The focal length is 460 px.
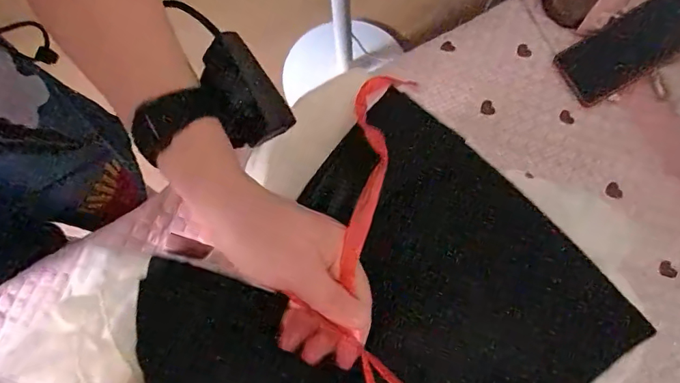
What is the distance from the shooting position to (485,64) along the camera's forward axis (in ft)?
1.948

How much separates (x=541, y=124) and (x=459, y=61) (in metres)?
0.131

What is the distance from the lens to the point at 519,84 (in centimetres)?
58.0

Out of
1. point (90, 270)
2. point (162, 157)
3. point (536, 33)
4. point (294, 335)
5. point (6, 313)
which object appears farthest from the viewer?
point (536, 33)

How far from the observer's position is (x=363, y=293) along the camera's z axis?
0.911 ft

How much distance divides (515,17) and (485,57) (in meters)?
0.065

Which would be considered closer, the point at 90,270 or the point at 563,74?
the point at 90,270

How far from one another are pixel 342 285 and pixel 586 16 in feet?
1.669

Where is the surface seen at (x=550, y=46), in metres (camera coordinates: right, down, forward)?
(0.265, -0.183, 0.580)

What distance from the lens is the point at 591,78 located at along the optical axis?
56.5 cm

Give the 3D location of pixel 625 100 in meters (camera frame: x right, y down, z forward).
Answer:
(0.346, -0.110, 0.558)

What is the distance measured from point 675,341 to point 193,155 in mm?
536

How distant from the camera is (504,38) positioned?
1.947ft

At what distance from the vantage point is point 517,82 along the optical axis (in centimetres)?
58.1

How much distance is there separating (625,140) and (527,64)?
14.8 cm

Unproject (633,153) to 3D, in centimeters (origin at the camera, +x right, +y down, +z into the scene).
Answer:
(34.7, -4.4, 54.4)

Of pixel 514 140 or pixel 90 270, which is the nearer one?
pixel 90 270

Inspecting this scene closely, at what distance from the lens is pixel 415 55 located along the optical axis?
0.618 meters

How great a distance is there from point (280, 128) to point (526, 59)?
0.407 meters

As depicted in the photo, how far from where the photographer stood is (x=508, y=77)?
585 millimetres

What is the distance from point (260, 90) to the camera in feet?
1.001

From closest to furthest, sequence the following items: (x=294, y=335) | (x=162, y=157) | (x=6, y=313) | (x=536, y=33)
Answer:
(x=162, y=157), (x=294, y=335), (x=6, y=313), (x=536, y=33)

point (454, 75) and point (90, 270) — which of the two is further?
point (454, 75)
